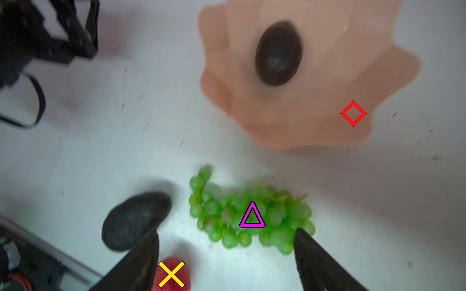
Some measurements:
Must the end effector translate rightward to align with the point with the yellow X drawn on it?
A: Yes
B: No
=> B
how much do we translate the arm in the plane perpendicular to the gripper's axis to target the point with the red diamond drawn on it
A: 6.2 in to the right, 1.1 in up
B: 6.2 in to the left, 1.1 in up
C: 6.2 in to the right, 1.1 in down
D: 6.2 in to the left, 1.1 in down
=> A
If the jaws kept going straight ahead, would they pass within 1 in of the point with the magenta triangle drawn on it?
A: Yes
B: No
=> B
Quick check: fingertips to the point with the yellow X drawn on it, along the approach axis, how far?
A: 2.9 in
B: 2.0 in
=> B
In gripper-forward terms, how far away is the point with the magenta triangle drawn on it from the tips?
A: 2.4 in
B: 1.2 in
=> A
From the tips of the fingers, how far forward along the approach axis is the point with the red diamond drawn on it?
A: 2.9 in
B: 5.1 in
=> B
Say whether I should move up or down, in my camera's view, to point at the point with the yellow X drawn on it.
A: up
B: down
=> B
